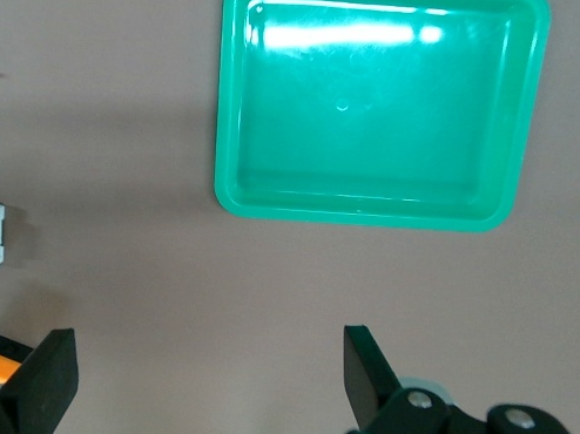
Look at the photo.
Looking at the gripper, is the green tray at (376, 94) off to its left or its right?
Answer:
right
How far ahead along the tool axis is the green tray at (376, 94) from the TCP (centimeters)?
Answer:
35.1 centimeters
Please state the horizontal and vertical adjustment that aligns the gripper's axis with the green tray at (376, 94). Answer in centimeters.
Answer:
16.5 centimeters to the right and 10.3 centimeters up
